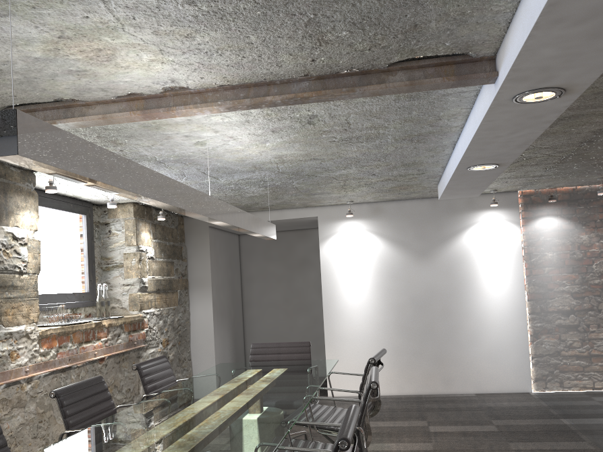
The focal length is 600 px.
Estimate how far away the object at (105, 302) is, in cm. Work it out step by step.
Opposite edges: (105, 283), (105, 317)
Real size ≈ 29.9 cm
Apparent size = 317 - 283 = 34 px
Distance from the camera = focal length × real size / apparent size = 600 × 29.9 / 34 = 527.6 cm
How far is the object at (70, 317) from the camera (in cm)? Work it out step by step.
Opposite edges: (59, 319), (81, 317)
Real size ≈ 16.7 cm
Apparent size = √((81 - 59)² + (319 - 317)²) = 22 px
Distance from the camera = focal length × real size / apparent size = 600 × 16.7 / 22 = 455.5 cm
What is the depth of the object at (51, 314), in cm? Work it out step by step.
Opposite edges: (39, 316), (67, 316)
Real size ≈ 21.0 cm
Apparent size = 67 - 39 = 28 px
Distance from the camera = focal length × real size / apparent size = 600 × 21.0 / 28 = 450.0 cm
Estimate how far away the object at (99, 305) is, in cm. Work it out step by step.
Opposite edges: (100, 283), (101, 317)
Real size ≈ 29.4 cm
Apparent size = √((101 - 100)² + (317 - 283)²) = 34 px
Distance from the camera = focal length × real size / apparent size = 600 × 29.4 / 34 = 518.8 cm
